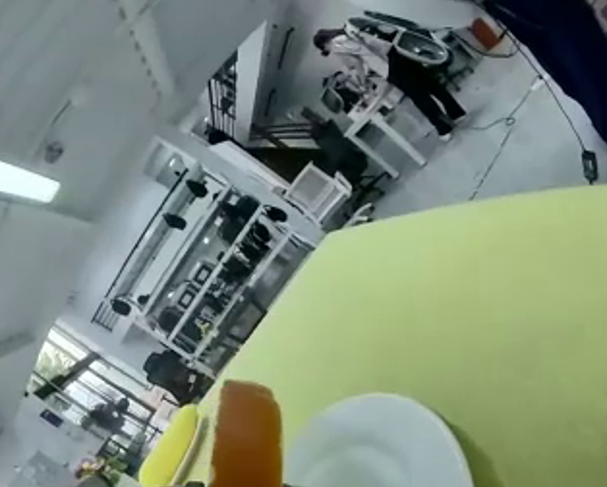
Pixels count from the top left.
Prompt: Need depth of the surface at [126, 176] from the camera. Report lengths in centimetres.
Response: 342.6 centimetres

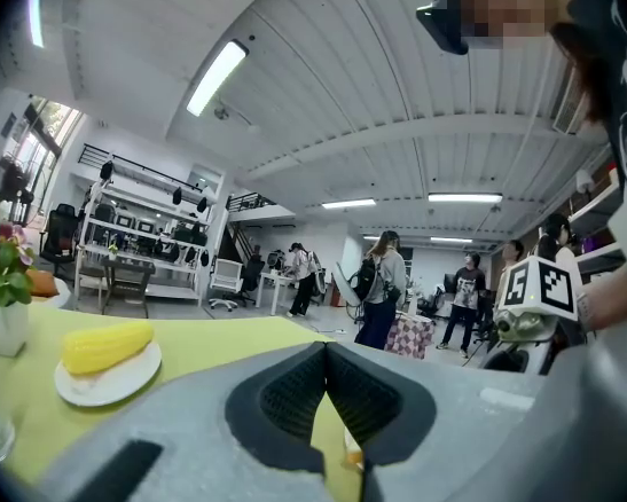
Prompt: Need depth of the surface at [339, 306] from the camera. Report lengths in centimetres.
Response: 504.8 centimetres

